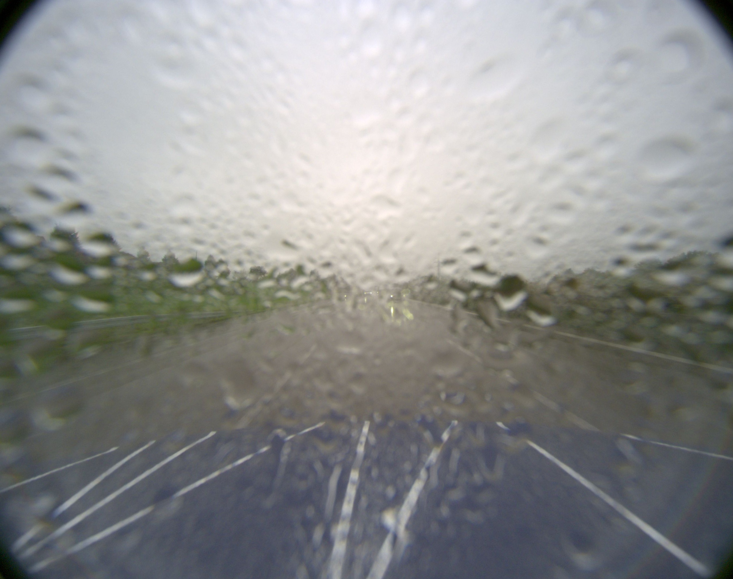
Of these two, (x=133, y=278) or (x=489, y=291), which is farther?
(x=133, y=278)

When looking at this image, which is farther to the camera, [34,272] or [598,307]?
[34,272]

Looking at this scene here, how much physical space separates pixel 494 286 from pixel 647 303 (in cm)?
844

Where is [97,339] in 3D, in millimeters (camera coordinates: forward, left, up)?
(10471, 11009, -1894)

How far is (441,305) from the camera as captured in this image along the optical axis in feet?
77.3

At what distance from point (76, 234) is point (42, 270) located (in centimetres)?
799

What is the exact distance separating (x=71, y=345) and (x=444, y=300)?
2248 centimetres

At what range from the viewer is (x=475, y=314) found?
1512cm

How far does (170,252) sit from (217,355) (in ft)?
164

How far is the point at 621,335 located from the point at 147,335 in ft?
52.3

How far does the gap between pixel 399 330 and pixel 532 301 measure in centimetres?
681

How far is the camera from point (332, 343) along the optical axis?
26.7ft

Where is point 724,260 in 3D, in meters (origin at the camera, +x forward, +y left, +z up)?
(5.62, -7.80, 0.69)

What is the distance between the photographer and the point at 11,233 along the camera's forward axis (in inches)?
1026

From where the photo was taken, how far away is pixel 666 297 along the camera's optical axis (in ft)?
23.5

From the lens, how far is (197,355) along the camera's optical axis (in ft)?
22.9

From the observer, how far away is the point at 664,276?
7358 millimetres

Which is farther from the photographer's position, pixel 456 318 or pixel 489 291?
pixel 489 291

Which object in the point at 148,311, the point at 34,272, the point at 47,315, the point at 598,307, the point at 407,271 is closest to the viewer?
the point at 407,271

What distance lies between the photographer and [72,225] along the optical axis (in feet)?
103

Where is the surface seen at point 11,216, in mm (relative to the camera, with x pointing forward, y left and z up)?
(25905, 35921, 7583)

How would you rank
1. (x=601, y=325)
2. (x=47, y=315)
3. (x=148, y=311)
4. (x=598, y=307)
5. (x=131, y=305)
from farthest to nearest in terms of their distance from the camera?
(x=131, y=305) → (x=148, y=311) → (x=47, y=315) → (x=598, y=307) → (x=601, y=325)

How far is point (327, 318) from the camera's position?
608 inches
